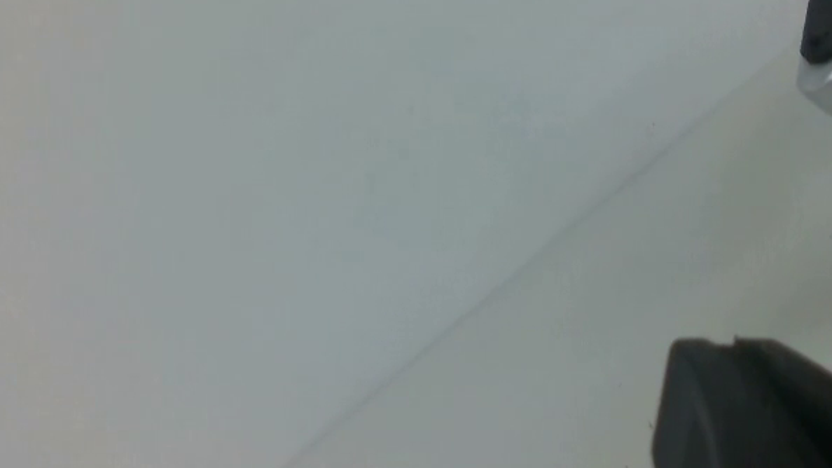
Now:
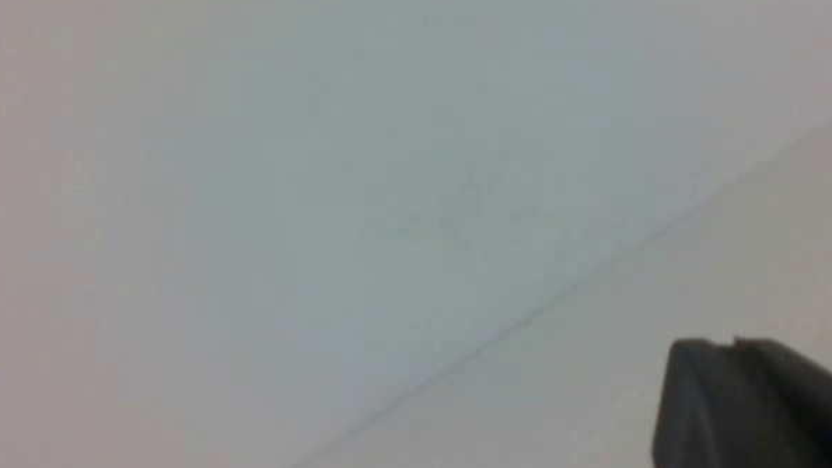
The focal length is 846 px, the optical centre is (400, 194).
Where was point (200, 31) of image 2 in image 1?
[25, 89]
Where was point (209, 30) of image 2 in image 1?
[35, 86]
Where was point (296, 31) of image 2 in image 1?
[135, 77]
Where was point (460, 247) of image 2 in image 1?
[347, 279]
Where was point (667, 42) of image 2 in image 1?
[531, 47]
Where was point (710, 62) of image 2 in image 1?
[577, 61]
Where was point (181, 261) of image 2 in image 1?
[40, 337]
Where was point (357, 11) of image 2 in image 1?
[201, 49]
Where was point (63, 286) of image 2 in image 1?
out of view
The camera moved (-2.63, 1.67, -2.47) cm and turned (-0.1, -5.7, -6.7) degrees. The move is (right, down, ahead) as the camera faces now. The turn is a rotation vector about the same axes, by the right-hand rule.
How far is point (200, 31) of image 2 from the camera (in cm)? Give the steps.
In image 1: (25, 89)
Lens distortion: small
Without the rotation = (25, 89) rotated by (0.1, 5.7, 6.7) degrees = (136, 55)
Disparity in x = 136 − 200 = -64 px
Pixels from centre = 136 − 400 = -264 px
Depth = (focal length × move right − pixels from centre × move ahead) ÷ disparity = (846 × (-2.63) − (-264) × (-2.47)) ÷ (-64) = (-2224.98 − 652.08) ÷ (-64) = -2877.06 ÷ (-64) = 45.0 cm
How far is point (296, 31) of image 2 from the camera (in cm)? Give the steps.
In image 1: (135, 77)
Lens distortion: small
Without the rotation = (135, 77) rotated by (0.1, 5.7, 6.7) degrees = (240, 54)
Disparity in x = 240 − 296 = -56 px
Pixels from centre = 240 − 400 = -160 px
Depth = (focal length × move right − pixels from centre × move ahead) ÷ disparity = (846 × (-2.63) − (-160) × (-2.47)) ÷ (-56) = (-2224.98 − 395.2) ÷ (-56) = -2620.18 ÷ (-56) = 46.8 cm
